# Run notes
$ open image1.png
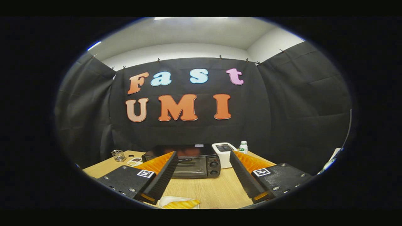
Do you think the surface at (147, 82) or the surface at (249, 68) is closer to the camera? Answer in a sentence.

The closer one is the surface at (147, 82).

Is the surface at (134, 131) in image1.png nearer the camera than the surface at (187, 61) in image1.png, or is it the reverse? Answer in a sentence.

Pretty sure it's the surface at (134, 131) in image1.png.

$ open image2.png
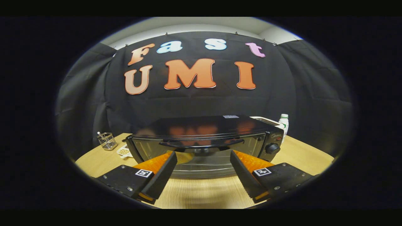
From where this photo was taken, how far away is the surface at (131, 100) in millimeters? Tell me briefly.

Approximately 668mm.

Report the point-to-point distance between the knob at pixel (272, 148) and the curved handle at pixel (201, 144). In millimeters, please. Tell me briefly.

About 159mm, straight-line.

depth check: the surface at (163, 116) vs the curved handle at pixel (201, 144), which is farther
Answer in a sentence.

The surface at (163, 116) is deeper.

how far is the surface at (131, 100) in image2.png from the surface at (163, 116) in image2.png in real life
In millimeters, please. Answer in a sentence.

I get 331mm.

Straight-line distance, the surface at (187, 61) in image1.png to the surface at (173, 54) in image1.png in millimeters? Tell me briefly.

~633mm

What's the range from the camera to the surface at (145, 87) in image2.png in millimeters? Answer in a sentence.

The depth is 646mm.

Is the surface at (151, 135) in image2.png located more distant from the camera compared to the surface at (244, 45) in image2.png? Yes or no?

no

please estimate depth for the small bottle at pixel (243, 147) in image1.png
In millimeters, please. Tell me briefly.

Somewhere near 569mm.

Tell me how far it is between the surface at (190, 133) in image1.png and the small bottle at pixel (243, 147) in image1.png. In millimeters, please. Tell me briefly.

Roughly 463mm in a straight line.

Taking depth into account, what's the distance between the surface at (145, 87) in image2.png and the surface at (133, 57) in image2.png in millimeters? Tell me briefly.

Close to 406mm.

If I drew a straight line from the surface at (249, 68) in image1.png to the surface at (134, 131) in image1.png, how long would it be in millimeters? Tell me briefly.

Best guess: 1522mm.

